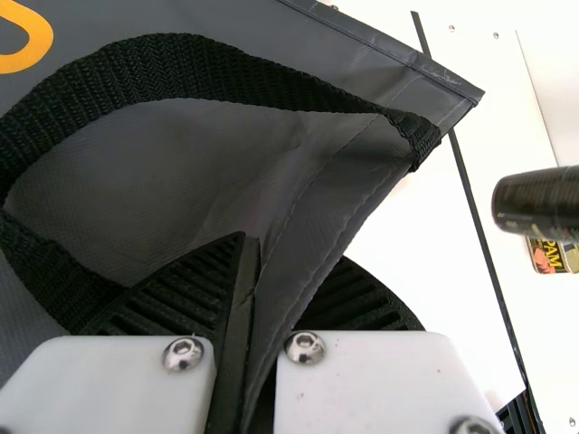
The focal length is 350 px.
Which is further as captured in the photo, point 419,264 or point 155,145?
point 419,264

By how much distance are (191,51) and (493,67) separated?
63.5 centimetres

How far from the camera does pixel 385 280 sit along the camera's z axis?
430mm

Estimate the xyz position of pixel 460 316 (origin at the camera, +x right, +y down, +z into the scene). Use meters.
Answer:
(0.233, 0.143, 0.477)

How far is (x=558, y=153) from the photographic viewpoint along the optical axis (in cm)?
69.1

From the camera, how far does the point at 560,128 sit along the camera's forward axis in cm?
68.1

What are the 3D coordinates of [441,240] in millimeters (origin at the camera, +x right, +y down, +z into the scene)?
(212, 41, 488)

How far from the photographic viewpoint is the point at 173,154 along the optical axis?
24.5 centimetres

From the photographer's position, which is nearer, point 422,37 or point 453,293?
point 453,293

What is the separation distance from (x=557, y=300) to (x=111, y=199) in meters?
0.703

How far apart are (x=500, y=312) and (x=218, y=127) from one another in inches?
19.57

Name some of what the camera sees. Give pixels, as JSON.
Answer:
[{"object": "bag", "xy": [317, 193]}]

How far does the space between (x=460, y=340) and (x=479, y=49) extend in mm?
513

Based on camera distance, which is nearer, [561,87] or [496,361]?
[496,361]

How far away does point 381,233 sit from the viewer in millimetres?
439

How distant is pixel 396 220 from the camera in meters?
0.456

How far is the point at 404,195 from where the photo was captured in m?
0.472

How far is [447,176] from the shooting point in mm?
521
